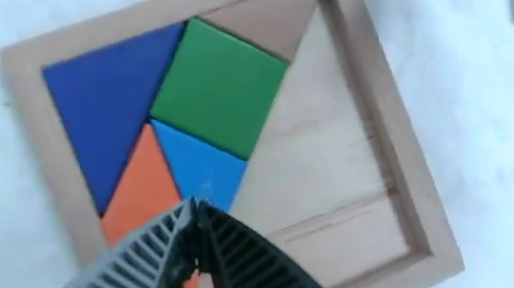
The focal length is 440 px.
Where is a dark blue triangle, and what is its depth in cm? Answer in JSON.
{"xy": [108, 91], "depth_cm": 14.4}
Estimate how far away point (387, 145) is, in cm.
15.9
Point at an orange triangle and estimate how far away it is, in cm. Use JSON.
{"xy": [141, 196], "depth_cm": 14.3}
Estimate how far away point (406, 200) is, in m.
0.159
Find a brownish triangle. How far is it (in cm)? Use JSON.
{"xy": [275, 13], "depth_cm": 15.4}
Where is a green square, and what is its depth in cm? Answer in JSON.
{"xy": [220, 86], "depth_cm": 14.9}
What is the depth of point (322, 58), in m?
0.162
